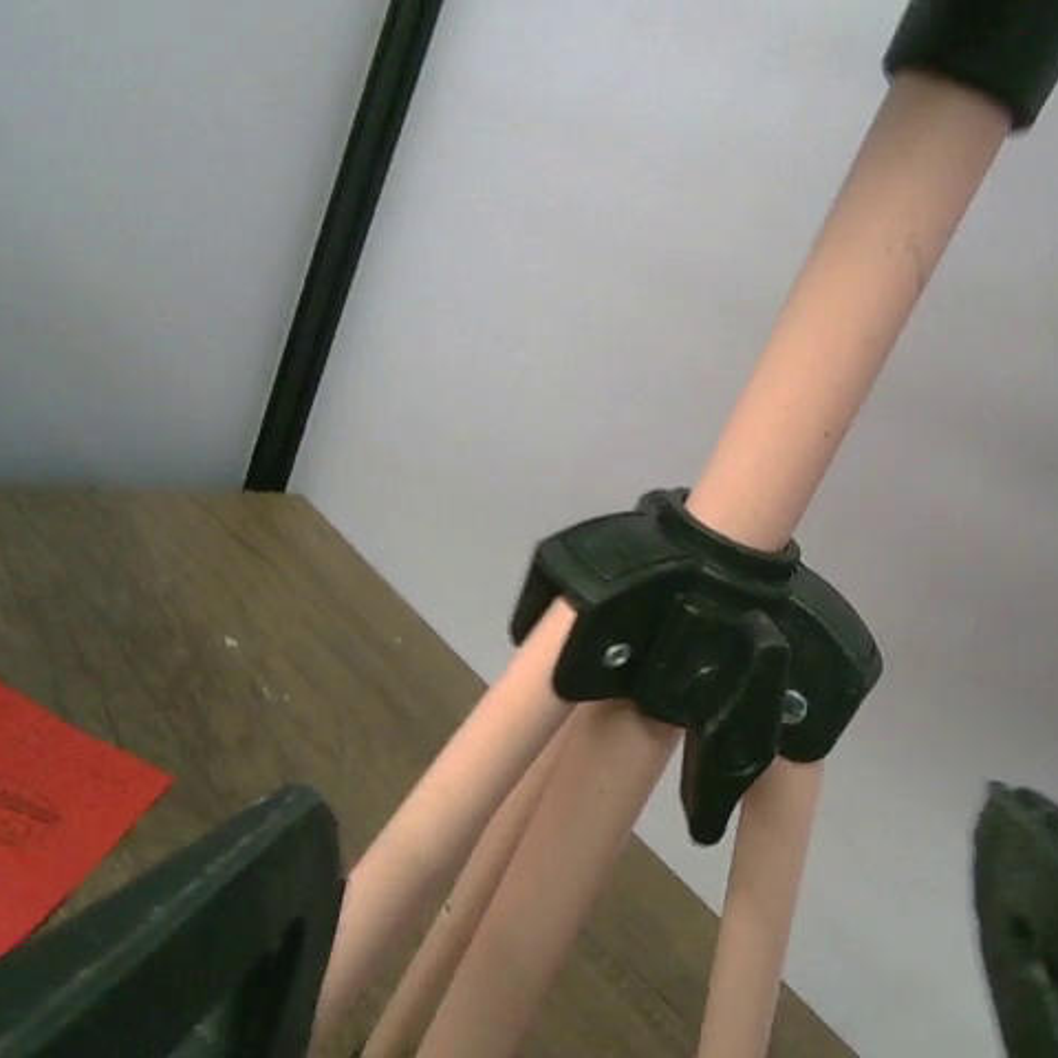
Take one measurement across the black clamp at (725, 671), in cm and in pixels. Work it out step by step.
Physical size ≈ 5.8 cm
Edge pixels: (585, 522), (810, 762)
Size in pixels = √((810 − 585)² + (762 − 522)²) = 329 px
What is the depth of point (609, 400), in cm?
59.8
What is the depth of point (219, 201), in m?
0.69
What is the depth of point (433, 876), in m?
0.14
